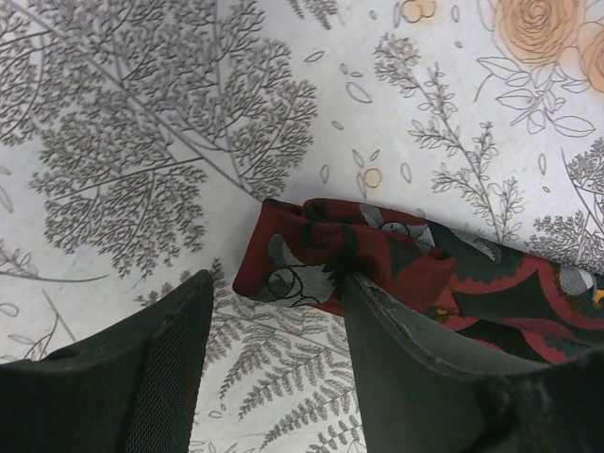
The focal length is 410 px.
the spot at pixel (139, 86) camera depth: 13.4 cm
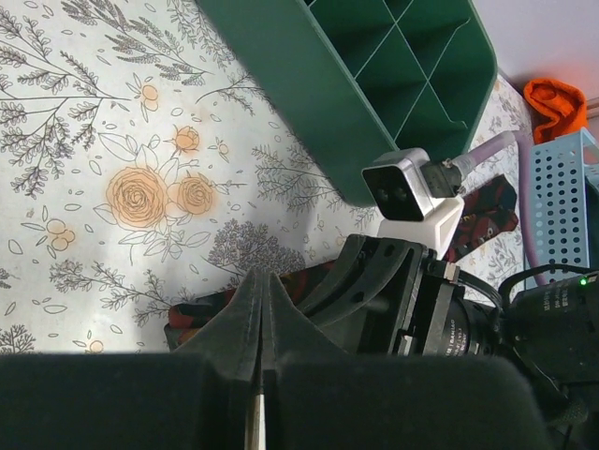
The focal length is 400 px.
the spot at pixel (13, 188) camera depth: 20.2 cm
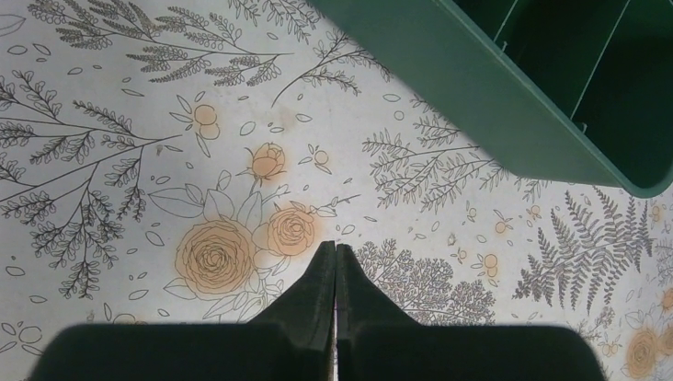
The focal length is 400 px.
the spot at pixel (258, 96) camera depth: 20.6 cm
